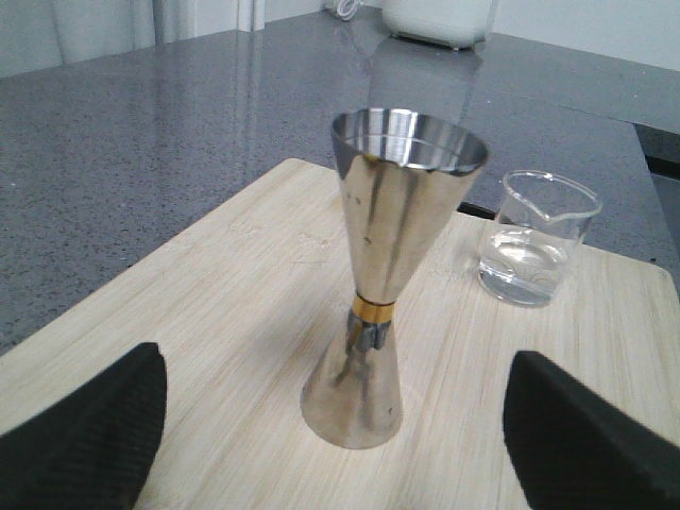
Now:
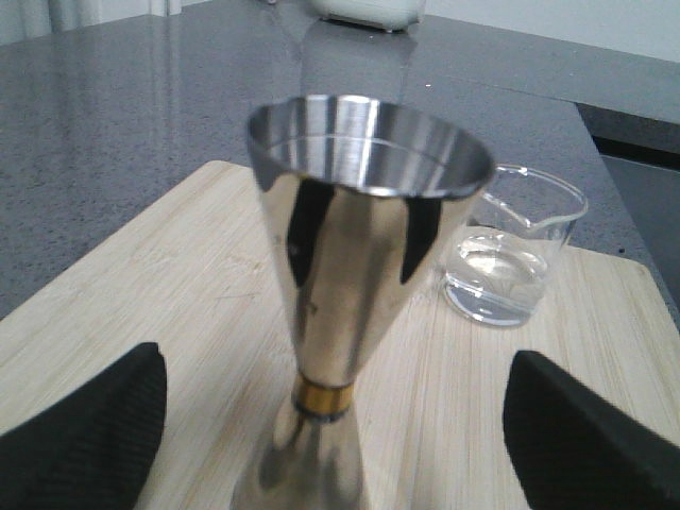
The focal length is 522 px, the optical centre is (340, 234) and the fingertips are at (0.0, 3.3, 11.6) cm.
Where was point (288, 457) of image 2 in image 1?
[345, 353]
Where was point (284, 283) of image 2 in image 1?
[350, 225]
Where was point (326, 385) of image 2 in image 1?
[374, 301]
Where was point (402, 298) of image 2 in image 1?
[426, 239]
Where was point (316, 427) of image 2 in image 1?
[365, 332]
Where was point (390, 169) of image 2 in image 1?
[423, 158]
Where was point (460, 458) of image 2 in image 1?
[475, 390]
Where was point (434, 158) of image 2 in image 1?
[451, 151]
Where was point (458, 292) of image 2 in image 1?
[491, 277]
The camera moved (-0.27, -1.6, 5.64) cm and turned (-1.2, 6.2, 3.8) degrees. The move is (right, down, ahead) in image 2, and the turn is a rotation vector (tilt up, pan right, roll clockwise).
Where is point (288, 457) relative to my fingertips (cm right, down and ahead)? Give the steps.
In image 1: (345, 353)
Lens distortion: small
With the camera's turn undone = (345, 353) rotated by (1.2, -6.2, -3.8) degrees = (296, 343)
Disparity in y = 343 − 457 = -114 px
Pixels from centre = 343 − 234 = 109 px
Depth = (focal length × move down − pixels from centre × move ahead) / disparity = (522 × (-1.6) − 109 × 5.64) / (-114) = (-835.2 − 614.76) / (-114) = -1449.96 / (-114) = 12.7 cm
Right of the camera = (x − centre x) × depth / focal length = (288 − 340) × 12.7 / 522 = -1.3 cm
Down from the camera = (y − centre y) × depth / focal length = (457 − 234) × 12.7 / 522 = 5.4 cm
Offset = (right, down, depth) − fingertips = (-1.3, 5.4, 12.7) − (0.0, 3.3, 11.6) = (-1.3, 2.1, 1.1) cm
Between the fingers? no
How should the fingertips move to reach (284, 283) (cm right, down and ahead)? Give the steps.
In image 1: (350, 225)
Lens distortion: small
With the camera's turn undone = (350, 225) rotated by (1.2, -6.2, -3.8) degrees = (292, 215)
Disparity in y = 215 − 283 = -68 px
Pixels from centre = 215 − 234 = -19 px
Depth = (focal length × move down − pixels from centre × move ahead) / disparity = (522 × (-1.6) − (-19) × 5.64) / (-68) = (-835.2 − (-107.16)) / (-68) = -728.04 / (-68) = 10.7 cm
Right of the camera = (x − centre x) × depth / focal length = (284 − 340) × 10.7 / 522 = -1.1 cm
Down from the camera = (y − centre y) × depth / focal length = (283 − 234) × 10.7 / 522 = 1.0 cm
Offset = (right, down, depth) − fingertips = (-1.1, 1.0, 10.7) − (0.0, 3.3, 11.6) = (-1.1, -2.3, -0.9) cm
Between the fingers? no
